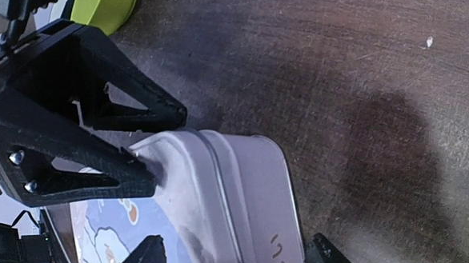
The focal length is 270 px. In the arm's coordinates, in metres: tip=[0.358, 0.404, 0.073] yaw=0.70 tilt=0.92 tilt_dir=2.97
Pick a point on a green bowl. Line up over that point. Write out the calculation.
Green bowl: at (106, 1)
Spot straight below the gripper: (240, 246)
Error right in the picture ~ -0.162 m
Error up in the picture ~ 0.191 m
Picture right, in the arm's axes = (cos(yaw), sin(yaw)) = (cos(0.70), sin(0.70)) = (0.765, 0.644)
Picture up, in the arm's axes = (-sin(yaw), cos(yaw)) = (-0.644, 0.765)
Move = error right * picture right + error up * picture up = -0.162 * (0.765, 0.644) + 0.191 * (-0.644, 0.765) = (-0.247, 0.042) m
New position = tip + move = (0.358, 0.404) + (-0.247, 0.042) = (0.111, 0.446) m
Length of the move = sqrt((-0.247)**2 + 0.042**2) = 0.251 m
Lined up already (within 0.02 m)? 0.251 >= 0.02, so no
